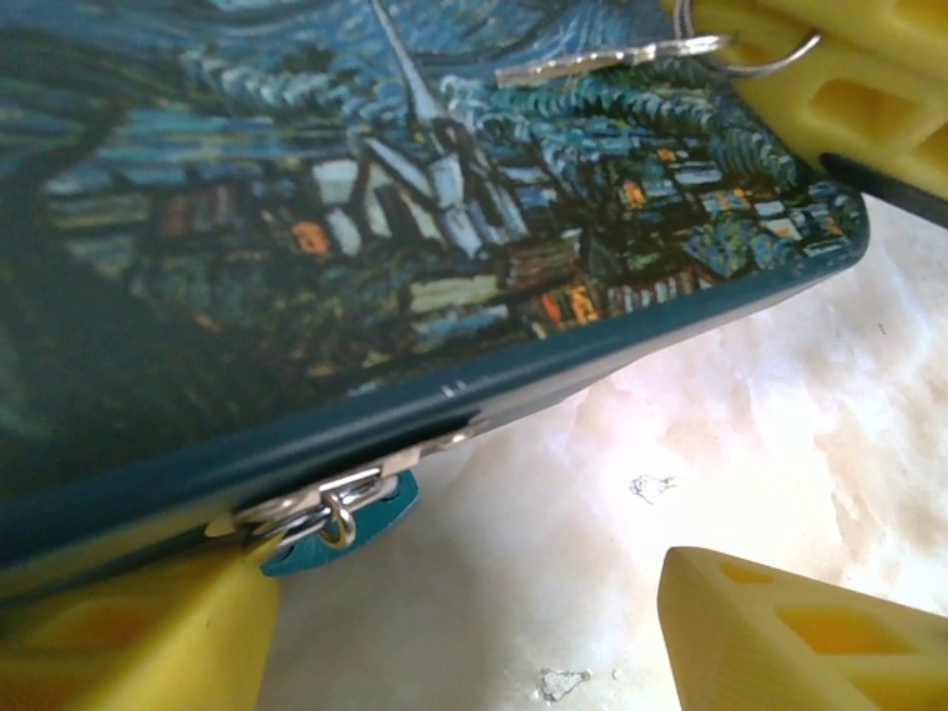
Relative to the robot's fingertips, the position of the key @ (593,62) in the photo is higher.
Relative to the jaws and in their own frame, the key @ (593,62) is 1.4 cm to the right, 7.3 cm up and 0.6 cm forward.
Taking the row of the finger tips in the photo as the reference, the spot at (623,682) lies below it.
